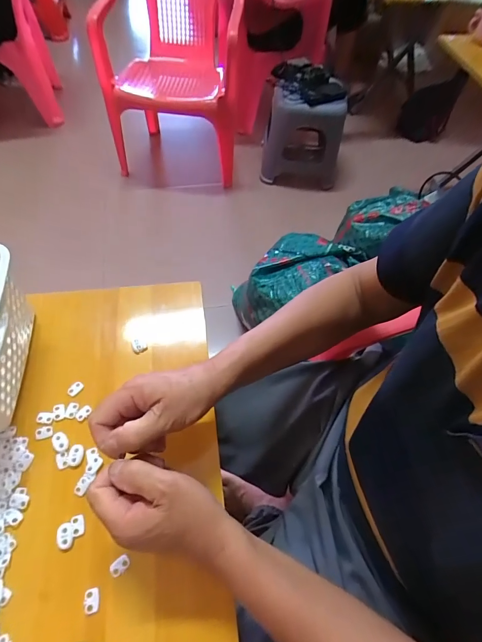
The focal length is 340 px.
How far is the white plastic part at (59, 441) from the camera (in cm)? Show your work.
Edge pixels: (60, 431), (60, 453)
True size: about 2.5 cm
Apparent size = 453 - 431 = 22 px
Distance = focal length * true size / apparent size = 340 * 2.5 / 22 = 38.6 cm
